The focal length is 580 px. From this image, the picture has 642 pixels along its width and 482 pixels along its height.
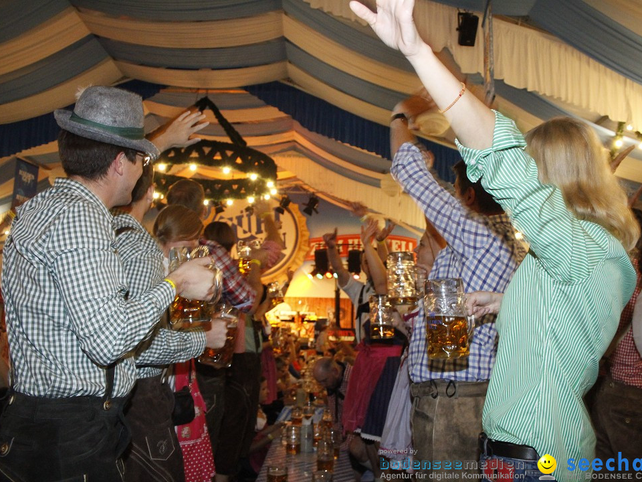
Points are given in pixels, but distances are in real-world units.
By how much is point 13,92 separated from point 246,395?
364cm

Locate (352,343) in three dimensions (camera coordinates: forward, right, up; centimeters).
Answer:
(880, 49, -157)

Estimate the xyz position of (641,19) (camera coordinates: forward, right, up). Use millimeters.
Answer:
(3358, 1887, 1305)

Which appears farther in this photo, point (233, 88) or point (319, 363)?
point (233, 88)

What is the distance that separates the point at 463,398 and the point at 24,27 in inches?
171

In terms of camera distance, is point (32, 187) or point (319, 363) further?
point (32, 187)

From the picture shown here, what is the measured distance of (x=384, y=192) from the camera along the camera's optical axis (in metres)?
8.05

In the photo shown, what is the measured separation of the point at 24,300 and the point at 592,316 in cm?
121

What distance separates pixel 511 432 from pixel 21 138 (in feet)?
20.3

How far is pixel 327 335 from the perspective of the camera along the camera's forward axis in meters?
8.84

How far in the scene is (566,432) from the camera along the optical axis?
1.09m

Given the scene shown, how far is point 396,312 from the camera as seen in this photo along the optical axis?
244cm

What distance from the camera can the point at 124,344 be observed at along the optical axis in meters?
1.26

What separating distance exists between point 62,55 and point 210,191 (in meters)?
1.84

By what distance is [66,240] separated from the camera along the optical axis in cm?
125

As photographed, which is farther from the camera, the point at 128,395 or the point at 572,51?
the point at 572,51

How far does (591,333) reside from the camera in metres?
1.12

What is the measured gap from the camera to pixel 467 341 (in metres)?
1.38

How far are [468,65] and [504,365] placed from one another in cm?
275

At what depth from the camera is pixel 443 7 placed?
3555 mm

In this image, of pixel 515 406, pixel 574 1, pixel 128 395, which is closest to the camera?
pixel 515 406

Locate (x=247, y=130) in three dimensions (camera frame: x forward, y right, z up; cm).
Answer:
(846, -107, 161)

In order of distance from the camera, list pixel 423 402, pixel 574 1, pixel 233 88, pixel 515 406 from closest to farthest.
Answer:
1. pixel 515 406
2. pixel 423 402
3. pixel 574 1
4. pixel 233 88
